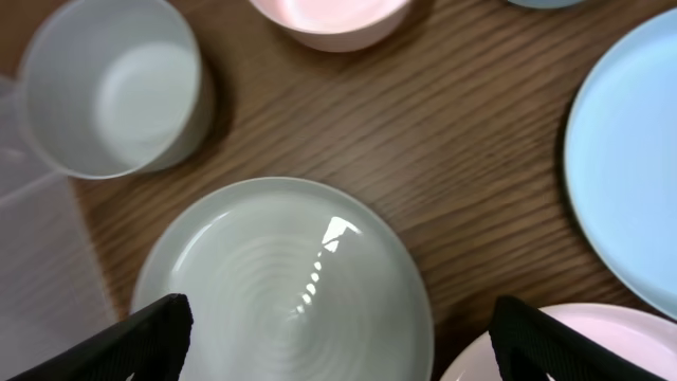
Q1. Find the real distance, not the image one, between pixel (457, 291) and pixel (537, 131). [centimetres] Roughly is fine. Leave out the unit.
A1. 11

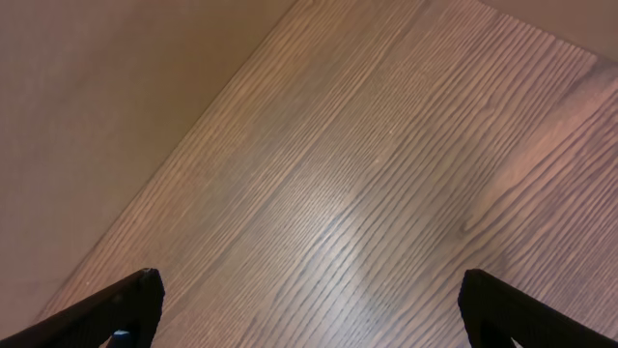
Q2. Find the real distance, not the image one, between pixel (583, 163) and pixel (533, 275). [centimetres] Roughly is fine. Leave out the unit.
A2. 14

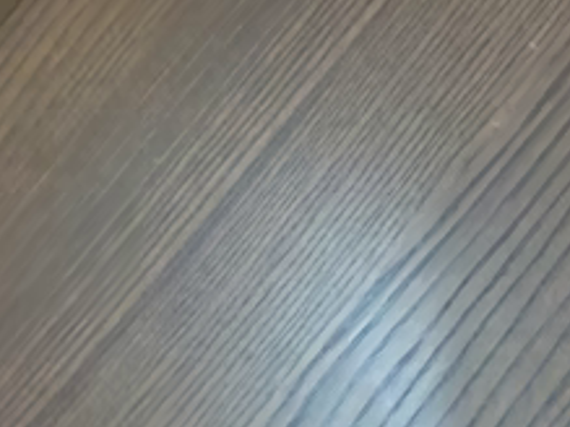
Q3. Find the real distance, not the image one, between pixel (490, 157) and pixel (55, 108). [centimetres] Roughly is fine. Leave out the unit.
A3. 23

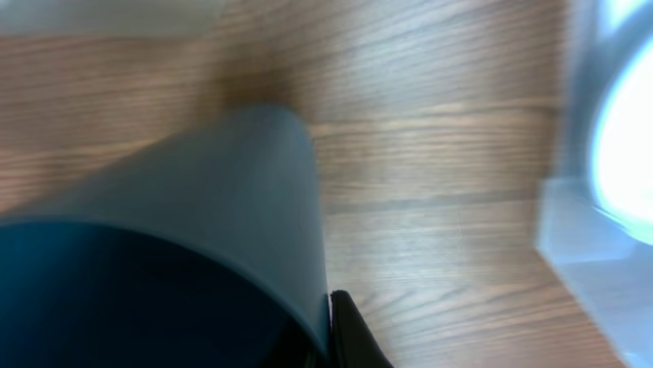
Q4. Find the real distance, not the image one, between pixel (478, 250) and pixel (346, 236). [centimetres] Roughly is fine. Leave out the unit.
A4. 11

